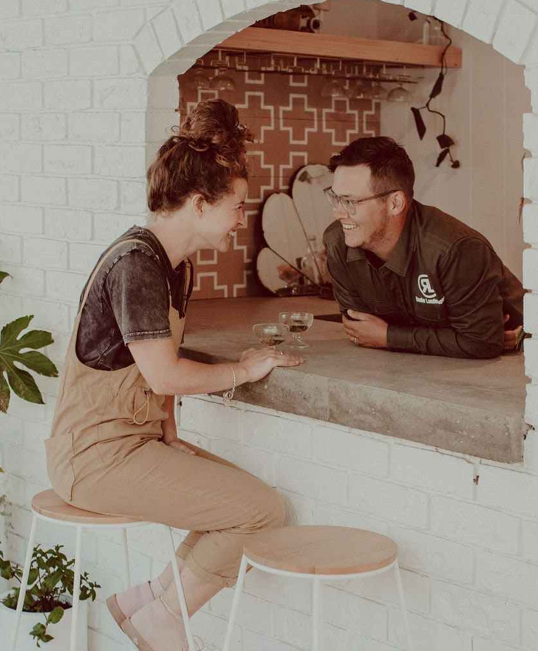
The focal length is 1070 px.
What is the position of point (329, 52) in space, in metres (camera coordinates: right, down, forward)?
(0.25, -1.11, 4.36)

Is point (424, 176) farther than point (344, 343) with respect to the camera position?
Yes

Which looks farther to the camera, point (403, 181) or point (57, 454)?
point (403, 181)

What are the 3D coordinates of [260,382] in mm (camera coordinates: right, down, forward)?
(-23, 154, 2892)

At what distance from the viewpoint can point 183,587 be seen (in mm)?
2790

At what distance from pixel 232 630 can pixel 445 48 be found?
327 centimetres

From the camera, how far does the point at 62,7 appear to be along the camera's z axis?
3.40 metres

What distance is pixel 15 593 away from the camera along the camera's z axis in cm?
355

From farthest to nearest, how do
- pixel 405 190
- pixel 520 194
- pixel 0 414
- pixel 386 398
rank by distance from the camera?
pixel 520 194, pixel 0 414, pixel 405 190, pixel 386 398

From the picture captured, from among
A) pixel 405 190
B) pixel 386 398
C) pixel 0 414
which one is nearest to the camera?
pixel 386 398

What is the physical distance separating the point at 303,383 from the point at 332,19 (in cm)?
261

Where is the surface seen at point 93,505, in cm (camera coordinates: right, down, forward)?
(-44, 46, 272)

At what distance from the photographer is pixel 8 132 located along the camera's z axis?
143 inches

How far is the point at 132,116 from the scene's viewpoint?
3195 mm

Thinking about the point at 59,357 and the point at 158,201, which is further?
the point at 59,357

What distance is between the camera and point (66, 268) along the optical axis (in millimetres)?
3487

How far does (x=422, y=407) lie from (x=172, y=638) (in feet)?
3.03

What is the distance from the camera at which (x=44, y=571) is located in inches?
139

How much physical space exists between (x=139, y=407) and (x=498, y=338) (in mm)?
1052

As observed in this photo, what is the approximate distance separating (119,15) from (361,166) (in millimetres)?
851

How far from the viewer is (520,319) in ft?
11.1

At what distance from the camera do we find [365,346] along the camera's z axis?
3.23 m

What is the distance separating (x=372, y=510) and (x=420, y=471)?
0.65 feet
